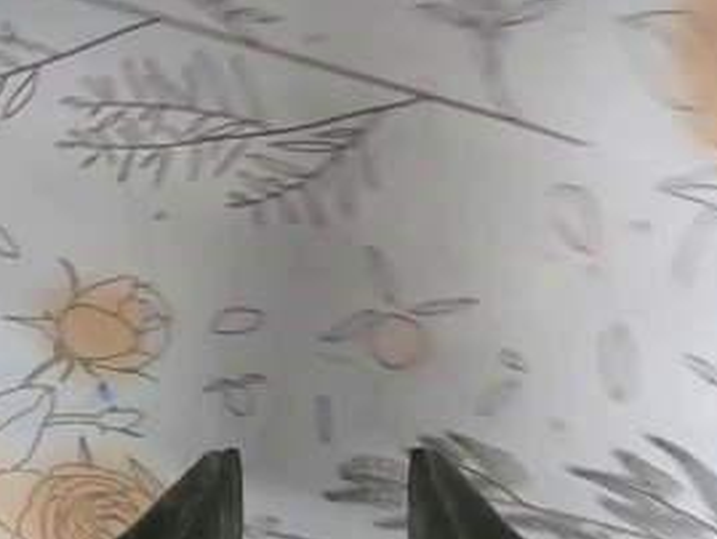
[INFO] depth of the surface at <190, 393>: 17.3 centimeters.
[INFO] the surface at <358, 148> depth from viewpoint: 15.7 centimeters.
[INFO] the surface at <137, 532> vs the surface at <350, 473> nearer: The surface at <137, 532>.
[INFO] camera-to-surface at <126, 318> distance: 16.9 centimeters.
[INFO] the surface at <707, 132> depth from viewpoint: 15.2 centimeters.
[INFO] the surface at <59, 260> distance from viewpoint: 16.7 centimeters.
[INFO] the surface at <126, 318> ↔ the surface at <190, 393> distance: 1.6 centimeters.
